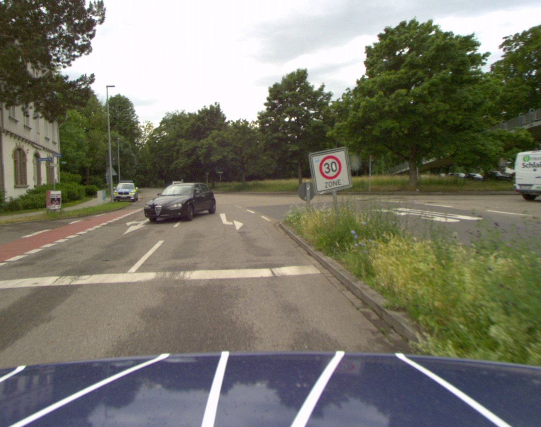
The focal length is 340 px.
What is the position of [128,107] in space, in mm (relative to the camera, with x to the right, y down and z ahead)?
(-30230, -22323, 66469)

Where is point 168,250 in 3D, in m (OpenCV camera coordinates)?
(-2.46, 0.87, 7.87)

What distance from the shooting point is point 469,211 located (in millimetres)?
15061

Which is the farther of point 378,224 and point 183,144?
point 183,144

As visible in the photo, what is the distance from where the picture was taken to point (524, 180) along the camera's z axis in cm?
1695

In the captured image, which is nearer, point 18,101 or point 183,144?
point 18,101

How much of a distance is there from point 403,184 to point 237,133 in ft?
62.4

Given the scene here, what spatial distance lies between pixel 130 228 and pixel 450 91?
24.1 meters

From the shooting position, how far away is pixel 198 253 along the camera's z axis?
755 cm

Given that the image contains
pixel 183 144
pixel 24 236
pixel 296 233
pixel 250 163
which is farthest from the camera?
pixel 183 144

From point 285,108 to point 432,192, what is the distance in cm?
1564

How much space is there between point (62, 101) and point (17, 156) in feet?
26.8

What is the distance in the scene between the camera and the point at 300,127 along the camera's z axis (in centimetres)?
3414

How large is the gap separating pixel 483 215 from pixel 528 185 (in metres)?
5.10

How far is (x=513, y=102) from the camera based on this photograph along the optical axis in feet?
114

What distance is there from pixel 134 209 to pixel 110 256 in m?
13.3

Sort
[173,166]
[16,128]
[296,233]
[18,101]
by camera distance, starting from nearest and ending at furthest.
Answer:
[296,233] → [18,101] → [16,128] → [173,166]

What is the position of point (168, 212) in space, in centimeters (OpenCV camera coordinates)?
(-366, -2, 1157)

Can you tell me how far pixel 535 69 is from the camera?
34.0 m

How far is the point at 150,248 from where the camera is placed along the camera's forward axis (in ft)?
26.4

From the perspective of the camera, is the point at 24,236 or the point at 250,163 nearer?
the point at 24,236

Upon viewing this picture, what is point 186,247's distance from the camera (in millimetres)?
8254

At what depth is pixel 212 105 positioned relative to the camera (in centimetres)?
5296
